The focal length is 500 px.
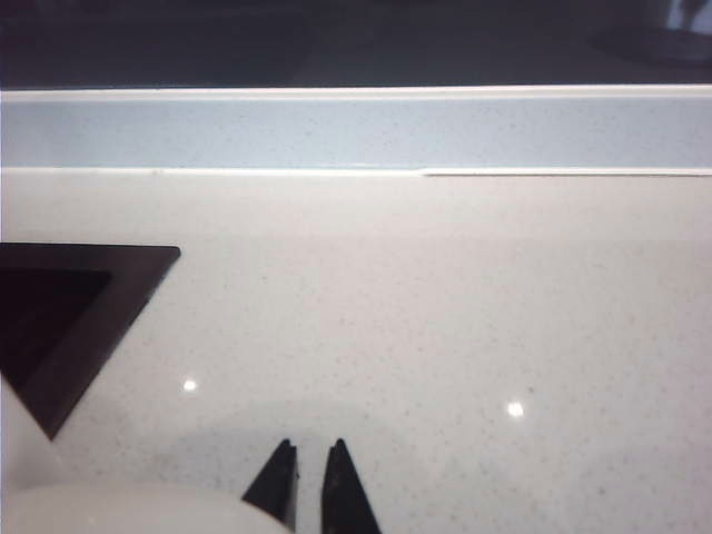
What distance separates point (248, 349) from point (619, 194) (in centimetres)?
24.5

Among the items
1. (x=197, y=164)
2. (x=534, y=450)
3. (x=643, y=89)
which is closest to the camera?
(x=534, y=450)

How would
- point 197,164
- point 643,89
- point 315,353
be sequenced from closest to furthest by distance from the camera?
point 315,353, point 643,89, point 197,164

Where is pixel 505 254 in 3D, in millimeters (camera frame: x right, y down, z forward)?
(75, -6, 266)

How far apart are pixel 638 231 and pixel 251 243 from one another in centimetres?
21.3

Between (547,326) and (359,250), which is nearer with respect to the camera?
(547,326)

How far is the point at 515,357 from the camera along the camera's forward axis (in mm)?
203

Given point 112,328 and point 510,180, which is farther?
point 510,180

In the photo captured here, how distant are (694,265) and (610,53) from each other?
14.1cm

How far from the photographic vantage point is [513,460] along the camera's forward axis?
165 mm

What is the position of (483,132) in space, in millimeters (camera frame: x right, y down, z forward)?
(78, -85, 326)

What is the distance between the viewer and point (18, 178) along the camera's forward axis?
36.8 centimetres

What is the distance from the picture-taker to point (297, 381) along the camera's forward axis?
19.7cm

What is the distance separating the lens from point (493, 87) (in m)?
0.321

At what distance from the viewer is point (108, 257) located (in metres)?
0.271

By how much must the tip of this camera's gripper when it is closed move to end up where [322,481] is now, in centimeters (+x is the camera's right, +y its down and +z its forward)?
(-0.4, 3.1, 6.6)

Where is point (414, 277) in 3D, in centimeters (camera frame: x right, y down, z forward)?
(2.6, 0.6, 25.2)

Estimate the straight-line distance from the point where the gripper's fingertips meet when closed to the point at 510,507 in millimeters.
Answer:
85

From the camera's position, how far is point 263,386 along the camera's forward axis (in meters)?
0.196

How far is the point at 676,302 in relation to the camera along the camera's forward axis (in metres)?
0.228

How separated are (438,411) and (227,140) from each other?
24.5 centimetres

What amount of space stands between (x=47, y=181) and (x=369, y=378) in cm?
29.9

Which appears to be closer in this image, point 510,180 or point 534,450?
point 534,450

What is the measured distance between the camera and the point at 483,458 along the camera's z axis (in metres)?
0.166

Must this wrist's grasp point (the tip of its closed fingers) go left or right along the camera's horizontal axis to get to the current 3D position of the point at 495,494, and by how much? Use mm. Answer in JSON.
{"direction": "right", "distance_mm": 50}

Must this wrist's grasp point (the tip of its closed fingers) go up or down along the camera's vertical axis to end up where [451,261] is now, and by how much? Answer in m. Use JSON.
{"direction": "up", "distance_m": 0.039}

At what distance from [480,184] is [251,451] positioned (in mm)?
231
